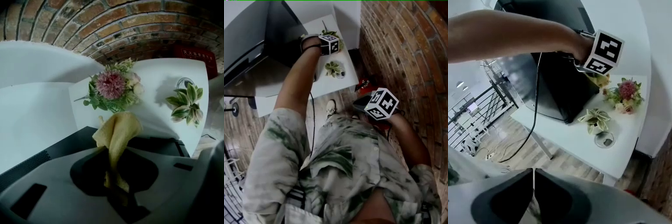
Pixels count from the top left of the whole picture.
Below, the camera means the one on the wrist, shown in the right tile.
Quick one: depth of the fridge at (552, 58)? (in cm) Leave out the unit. 29
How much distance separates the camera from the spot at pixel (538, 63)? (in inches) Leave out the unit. 11
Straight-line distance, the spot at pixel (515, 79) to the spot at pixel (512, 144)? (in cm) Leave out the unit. 157
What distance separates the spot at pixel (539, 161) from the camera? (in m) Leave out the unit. 1.18
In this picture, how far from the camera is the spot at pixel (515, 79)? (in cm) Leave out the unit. 46
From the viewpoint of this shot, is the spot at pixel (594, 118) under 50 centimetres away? yep
